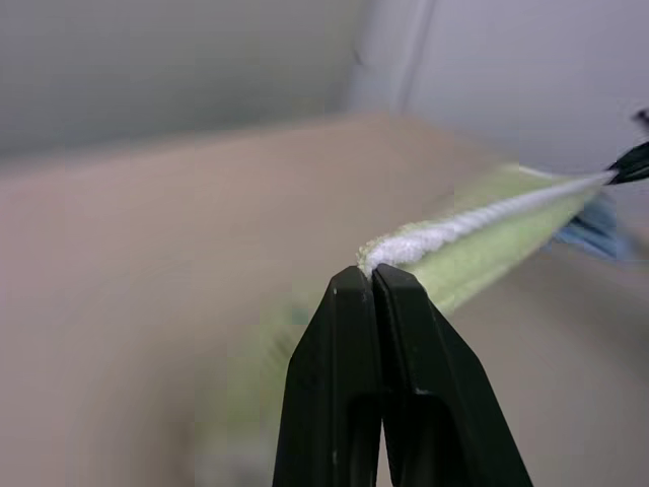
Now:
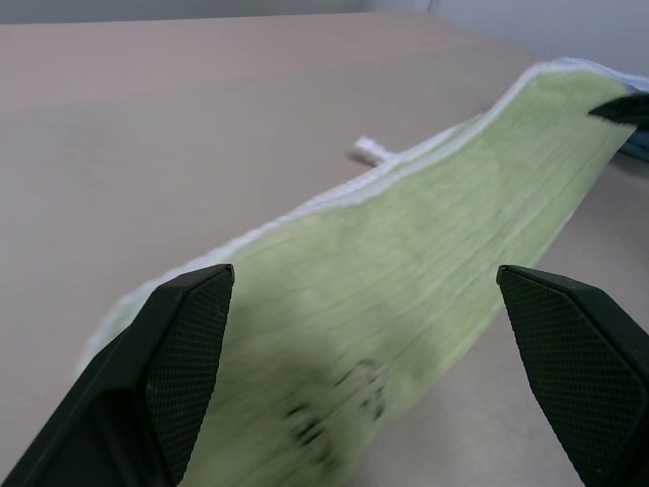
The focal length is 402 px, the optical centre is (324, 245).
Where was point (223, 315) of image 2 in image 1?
on the gripper
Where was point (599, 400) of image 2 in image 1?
on the gripper
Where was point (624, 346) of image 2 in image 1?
on the gripper
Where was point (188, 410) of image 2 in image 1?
on the gripper
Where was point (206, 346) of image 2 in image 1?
on the gripper
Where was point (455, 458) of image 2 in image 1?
out of view
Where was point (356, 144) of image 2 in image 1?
hidden
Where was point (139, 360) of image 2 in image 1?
on the gripper
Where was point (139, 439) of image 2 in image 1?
on the gripper
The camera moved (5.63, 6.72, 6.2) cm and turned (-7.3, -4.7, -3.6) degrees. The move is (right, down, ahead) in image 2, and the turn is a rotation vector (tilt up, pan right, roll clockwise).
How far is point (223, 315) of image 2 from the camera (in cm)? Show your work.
Same point in image 1: it moves with the camera, so can't triangulate
Depth by eye ≈ 9.8 cm
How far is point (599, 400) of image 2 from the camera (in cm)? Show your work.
Same point in image 1: it moves with the camera, so can't triangulate
Depth by eye ≈ 6.7 cm
